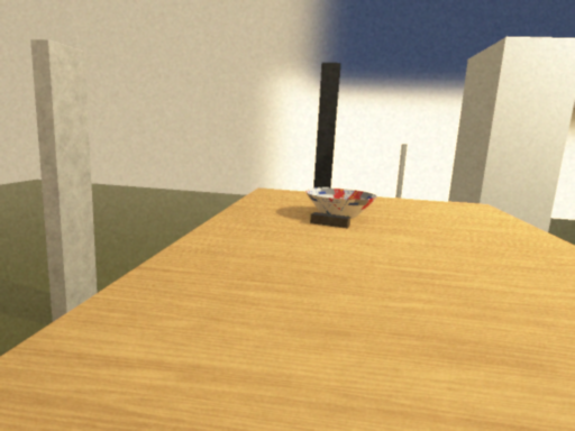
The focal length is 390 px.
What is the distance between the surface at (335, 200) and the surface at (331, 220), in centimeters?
5.4
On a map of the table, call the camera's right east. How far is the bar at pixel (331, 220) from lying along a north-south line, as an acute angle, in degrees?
70
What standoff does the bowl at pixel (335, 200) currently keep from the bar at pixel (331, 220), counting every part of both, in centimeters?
2.7
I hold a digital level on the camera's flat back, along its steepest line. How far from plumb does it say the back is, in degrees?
12
